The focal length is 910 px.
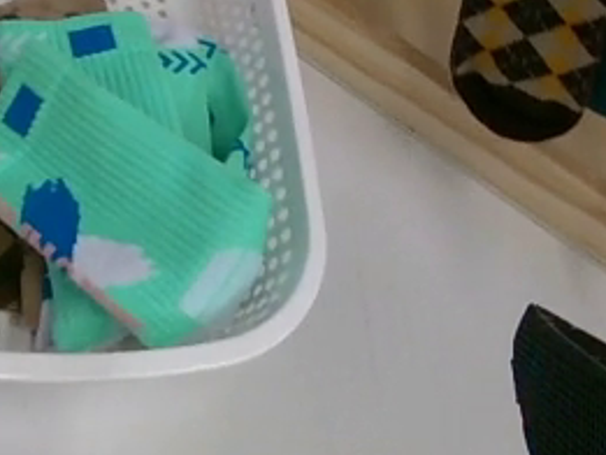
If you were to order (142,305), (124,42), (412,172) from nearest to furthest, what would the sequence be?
(142,305) < (124,42) < (412,172)

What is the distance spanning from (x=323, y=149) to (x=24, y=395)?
0.24 metres

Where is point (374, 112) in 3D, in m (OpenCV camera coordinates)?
(0.047, -0.076, 0.604)

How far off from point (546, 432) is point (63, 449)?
0.34 metres

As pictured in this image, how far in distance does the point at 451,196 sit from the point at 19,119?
0.29 meters

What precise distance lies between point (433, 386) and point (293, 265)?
141mm

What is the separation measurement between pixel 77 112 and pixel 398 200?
23.4 centimetres

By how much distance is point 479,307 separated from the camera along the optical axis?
22.32 inches

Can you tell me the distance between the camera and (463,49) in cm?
52.9

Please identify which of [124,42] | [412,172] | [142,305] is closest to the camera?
[142,305]

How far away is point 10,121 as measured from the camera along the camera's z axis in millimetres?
433

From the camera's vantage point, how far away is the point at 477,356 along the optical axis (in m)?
0.55

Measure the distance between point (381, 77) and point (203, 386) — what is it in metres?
0.24

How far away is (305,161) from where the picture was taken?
453mm

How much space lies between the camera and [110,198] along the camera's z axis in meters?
0.42

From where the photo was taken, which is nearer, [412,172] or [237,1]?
[237,1]

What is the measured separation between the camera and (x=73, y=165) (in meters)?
0.42

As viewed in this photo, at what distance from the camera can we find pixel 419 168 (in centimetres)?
59.8

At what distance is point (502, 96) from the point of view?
534mm

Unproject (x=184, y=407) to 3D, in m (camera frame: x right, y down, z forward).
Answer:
(-0.061, 0.092, 0.461)

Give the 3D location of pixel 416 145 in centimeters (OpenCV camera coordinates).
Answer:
(7.5, -5.5, 60.6)

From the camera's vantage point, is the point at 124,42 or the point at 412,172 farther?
the point at 412,172
